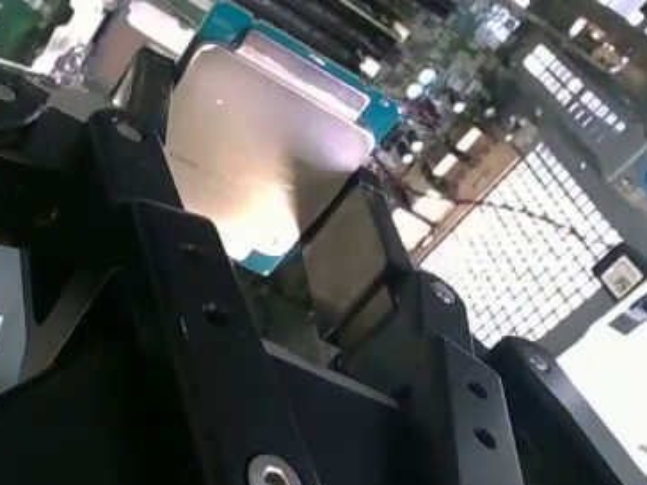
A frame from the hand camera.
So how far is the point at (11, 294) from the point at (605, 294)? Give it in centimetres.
23.5 centimetres
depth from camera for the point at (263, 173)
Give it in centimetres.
14.4 centimetres
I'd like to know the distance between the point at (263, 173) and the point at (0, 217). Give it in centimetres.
5.9 centimetres
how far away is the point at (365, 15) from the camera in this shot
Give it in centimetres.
31.9 centimetres
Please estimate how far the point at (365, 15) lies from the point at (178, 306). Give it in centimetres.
26.9 centimetres
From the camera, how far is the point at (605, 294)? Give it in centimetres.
26.2 centimetres
